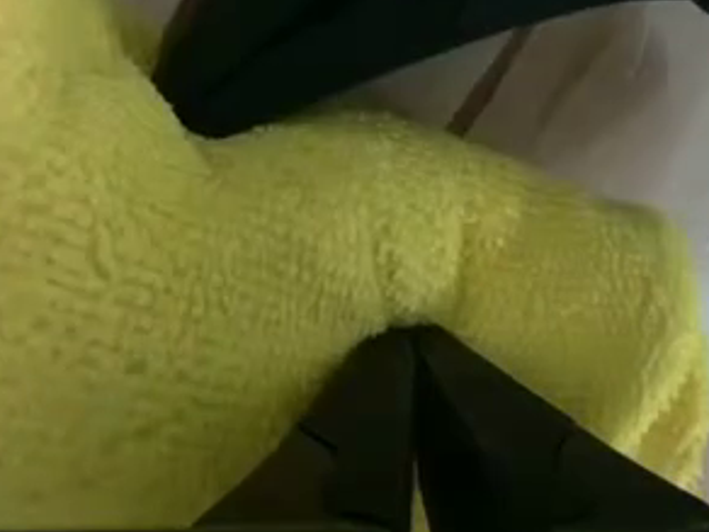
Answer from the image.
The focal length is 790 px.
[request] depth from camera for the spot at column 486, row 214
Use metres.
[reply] The spot at column 486, row 214 sits about 0.111 m away.
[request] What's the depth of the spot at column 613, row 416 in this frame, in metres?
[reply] Around 0.107 m.
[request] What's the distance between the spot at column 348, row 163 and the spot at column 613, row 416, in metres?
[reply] approx 0.049 m
